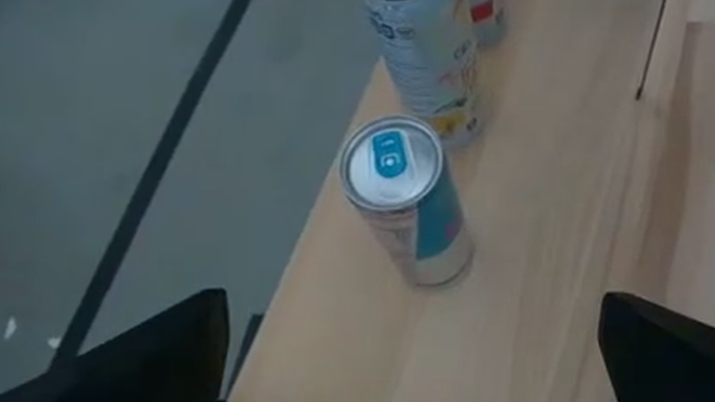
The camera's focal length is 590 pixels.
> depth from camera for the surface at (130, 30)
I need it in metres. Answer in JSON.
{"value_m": 2.13}
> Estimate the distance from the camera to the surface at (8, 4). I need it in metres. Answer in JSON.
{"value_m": 2.40}
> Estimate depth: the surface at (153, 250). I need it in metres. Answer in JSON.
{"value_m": 1.69}
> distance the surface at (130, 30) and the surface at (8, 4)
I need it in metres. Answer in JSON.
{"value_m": 0.66}
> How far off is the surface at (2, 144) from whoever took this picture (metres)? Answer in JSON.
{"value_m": 2.06}
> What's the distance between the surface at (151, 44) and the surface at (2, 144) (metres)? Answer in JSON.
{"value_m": 0.62}
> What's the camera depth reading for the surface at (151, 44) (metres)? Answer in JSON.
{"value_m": 2.06}
